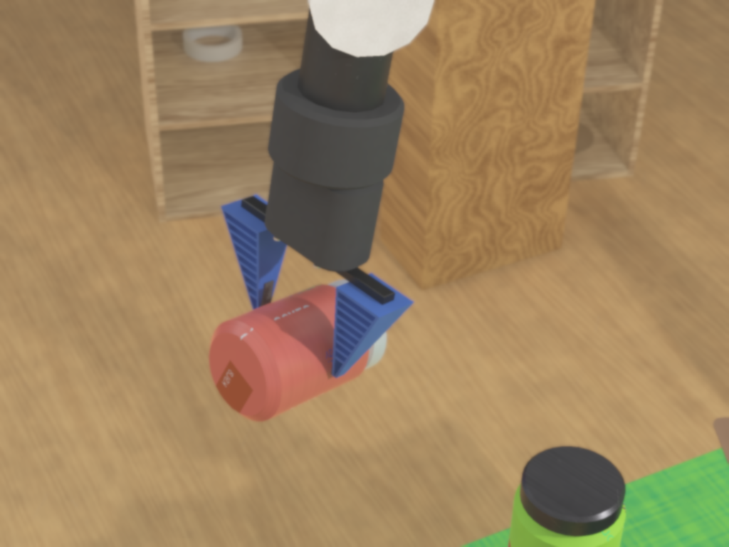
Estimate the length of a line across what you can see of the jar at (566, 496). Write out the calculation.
Physical span ~ 6.0 cm
Edge pixels: (515, 496), (624, 496)
Span in the image = 624 - 515 = 109 px
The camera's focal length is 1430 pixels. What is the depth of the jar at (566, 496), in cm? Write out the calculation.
Distance from the camera = focal length * physical span / span in the image = 1430 * 6.0 / 109 = 78.7 cm
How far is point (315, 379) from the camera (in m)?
0.84
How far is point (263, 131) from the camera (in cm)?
238.8
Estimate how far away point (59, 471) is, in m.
1.79
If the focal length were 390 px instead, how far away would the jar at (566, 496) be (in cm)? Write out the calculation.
Distance from the camera = focal length * physical span / span in the image = 390 * 6.0 / 109 = 21.5 cm
